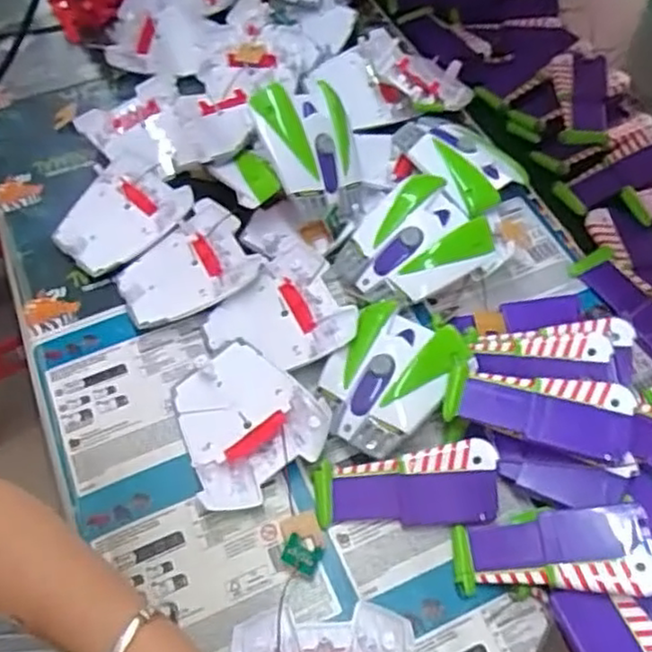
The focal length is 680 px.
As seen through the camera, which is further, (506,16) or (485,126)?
(506,16)

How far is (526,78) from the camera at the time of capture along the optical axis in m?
0.674

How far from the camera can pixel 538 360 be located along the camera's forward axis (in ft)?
1.584

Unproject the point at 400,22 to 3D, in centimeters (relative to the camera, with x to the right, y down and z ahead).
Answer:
(8.1, -33.1, 74.5)

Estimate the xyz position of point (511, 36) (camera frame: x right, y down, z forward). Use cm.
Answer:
(19.6, -30.7, 72.1)

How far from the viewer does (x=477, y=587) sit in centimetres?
43.1

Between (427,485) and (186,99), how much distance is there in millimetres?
419

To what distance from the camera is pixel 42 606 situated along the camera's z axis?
1.151ft

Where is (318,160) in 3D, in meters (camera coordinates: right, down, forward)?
(-0.006, -0.130, 0.536)

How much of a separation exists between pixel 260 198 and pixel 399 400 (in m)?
0.205

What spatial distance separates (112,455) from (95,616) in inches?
5.73

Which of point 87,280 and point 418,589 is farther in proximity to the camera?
point 87,280

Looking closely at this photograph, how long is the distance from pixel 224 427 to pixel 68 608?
0.511 feet

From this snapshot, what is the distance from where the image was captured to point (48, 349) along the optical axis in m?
0.528

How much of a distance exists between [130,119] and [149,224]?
13.1 cm

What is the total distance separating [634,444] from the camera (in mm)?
439

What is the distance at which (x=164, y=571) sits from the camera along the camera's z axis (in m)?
0.440

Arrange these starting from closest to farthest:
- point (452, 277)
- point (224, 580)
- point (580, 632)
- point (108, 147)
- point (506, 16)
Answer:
point (580, 632), point (224, 580), point (452, 277), point (108, 147), point (506, 16)

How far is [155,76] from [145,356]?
0.304 m

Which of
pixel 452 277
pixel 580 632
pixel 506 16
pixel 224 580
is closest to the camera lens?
pixel 580 632

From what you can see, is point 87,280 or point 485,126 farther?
point 485,126

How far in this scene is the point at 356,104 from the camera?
65.0 centimetres

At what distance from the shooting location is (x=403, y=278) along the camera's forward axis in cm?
52.6
